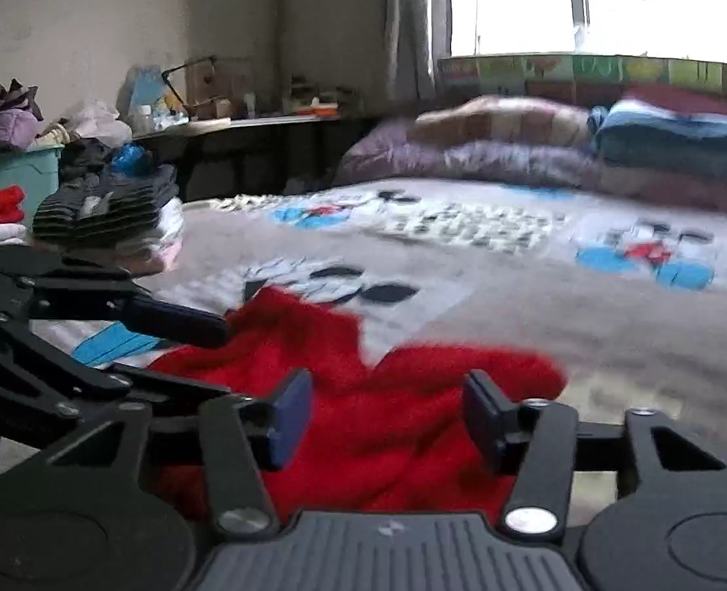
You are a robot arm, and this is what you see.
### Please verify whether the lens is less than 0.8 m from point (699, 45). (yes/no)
No

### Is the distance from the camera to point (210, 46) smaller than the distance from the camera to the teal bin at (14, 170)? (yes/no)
No

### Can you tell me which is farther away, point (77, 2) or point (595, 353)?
point (77, 2)

